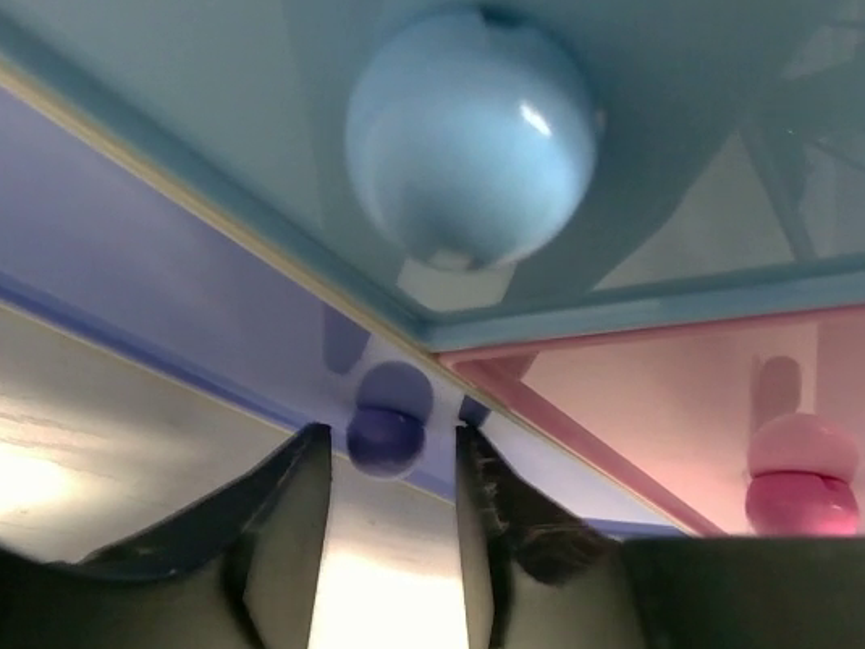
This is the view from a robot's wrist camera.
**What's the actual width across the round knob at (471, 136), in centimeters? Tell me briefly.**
Probably around 2.5 centimeters.

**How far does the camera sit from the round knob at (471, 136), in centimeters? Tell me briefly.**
It's 5.7 centimeters away.

